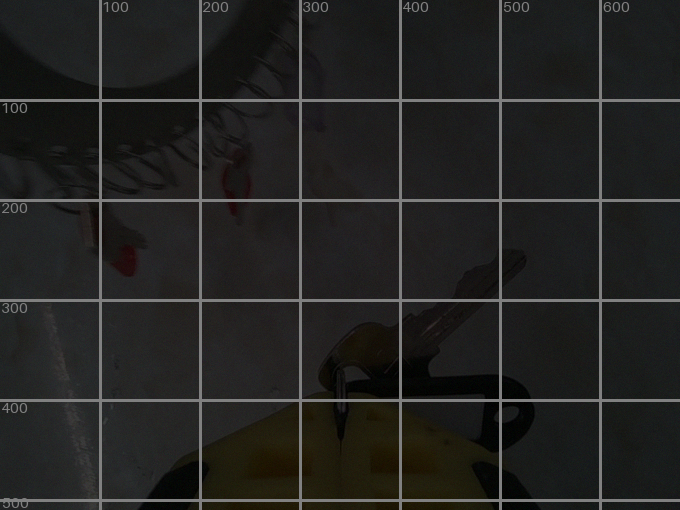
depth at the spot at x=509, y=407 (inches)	4
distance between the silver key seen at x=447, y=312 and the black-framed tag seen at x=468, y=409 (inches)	1
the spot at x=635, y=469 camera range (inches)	9
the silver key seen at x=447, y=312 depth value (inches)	4
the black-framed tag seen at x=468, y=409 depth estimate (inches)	4
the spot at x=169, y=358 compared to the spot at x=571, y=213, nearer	spot at x=169, y=358
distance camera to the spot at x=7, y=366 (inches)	8
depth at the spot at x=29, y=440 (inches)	8
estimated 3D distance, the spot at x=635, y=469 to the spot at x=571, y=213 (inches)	6
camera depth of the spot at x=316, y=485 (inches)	2
